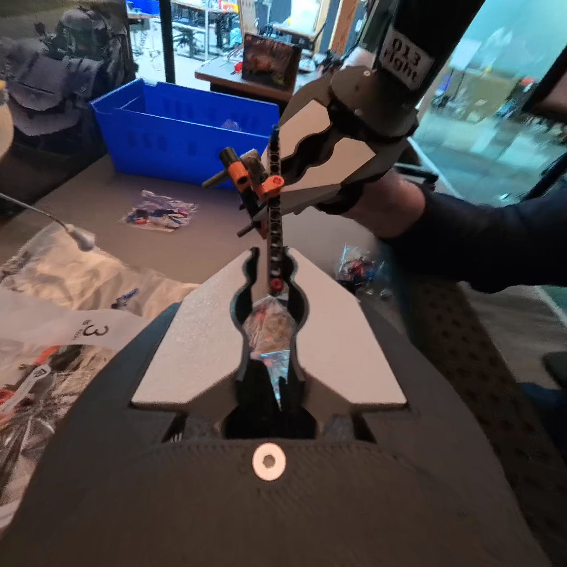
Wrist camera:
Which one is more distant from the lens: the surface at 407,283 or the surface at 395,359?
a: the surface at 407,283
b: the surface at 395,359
a: the surface at 407,283
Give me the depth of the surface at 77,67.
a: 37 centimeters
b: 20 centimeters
a: 37 centimeters
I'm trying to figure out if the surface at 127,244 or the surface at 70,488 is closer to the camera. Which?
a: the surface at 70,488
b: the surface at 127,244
a: the surface at 70,488
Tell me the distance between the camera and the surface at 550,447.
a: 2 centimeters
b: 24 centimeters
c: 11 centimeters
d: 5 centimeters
b: 24 centimeters
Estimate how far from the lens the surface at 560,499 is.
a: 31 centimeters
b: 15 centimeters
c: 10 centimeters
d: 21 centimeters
d: 21 centimeters
